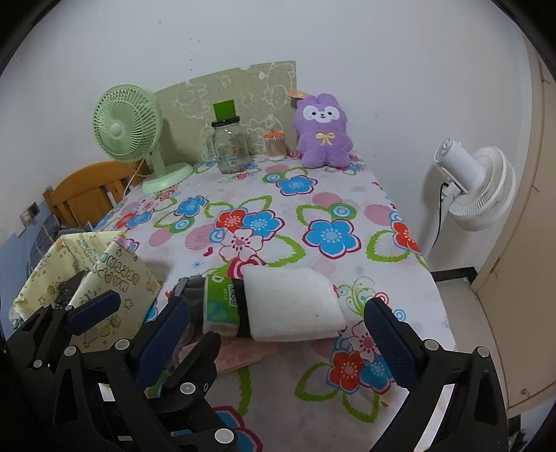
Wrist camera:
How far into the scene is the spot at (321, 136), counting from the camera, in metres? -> About 0.454 metres.
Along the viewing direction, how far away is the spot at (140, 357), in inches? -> The depth is 2.4 inches.
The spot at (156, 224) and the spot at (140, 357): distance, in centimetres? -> approx 38.1 centimetres
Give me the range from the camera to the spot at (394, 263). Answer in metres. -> Estimated at 0.240 metres.
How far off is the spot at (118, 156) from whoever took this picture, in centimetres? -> Estimated at 41.7 centimetres.
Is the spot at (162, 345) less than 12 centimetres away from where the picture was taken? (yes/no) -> yes
